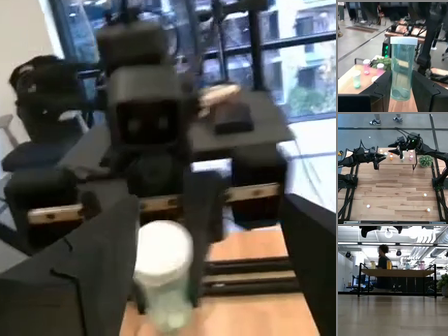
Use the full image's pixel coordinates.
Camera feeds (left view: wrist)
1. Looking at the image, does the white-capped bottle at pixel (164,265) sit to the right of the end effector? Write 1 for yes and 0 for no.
0
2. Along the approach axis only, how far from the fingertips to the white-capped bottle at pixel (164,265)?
12 mm
